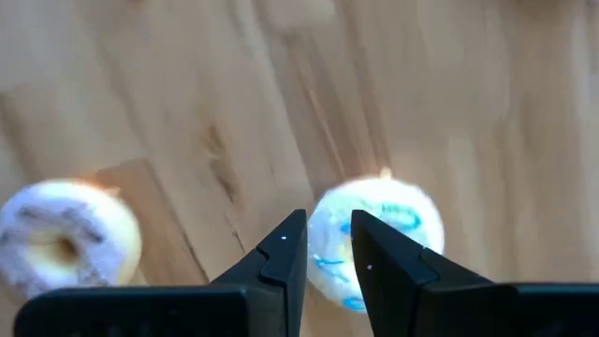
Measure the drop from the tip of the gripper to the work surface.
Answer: Approx. 8.6cm
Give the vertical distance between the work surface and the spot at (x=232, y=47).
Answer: Approx. 0.0cm
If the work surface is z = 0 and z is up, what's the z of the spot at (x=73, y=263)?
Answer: Approx. 2.7cm
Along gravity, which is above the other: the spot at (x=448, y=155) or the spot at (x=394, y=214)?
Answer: The spot at (x=394, y=214)
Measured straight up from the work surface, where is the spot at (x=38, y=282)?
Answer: Approx. 3.1cm
